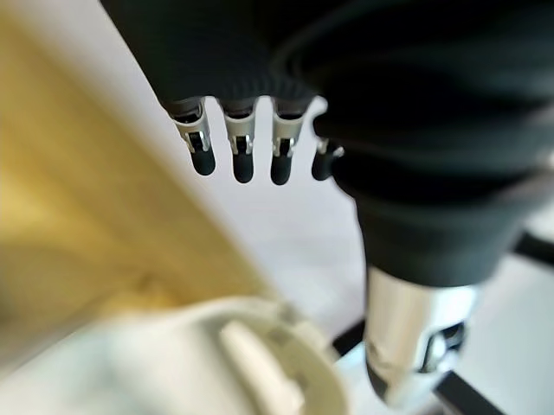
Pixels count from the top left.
> Need depth of the spot at pixel (141, 175) from the camera. I need it in inches. Reply in plain English.
Roughly 7.0 inches.
> I want to know how far the spot at pixel (193, 278) is from the camera. I need it in inches. Reply in plain English.
It's about 7.5 inches away.
> Estimate depth: the spot at pixel (28, 58). I need it in inches. Reply in plain English.
About 5.7 inches.
> How much distance separates the camera from the spot at pixel (193, 368) (inches)? Reply in plain English.
Its depth is about 5.3 inches.
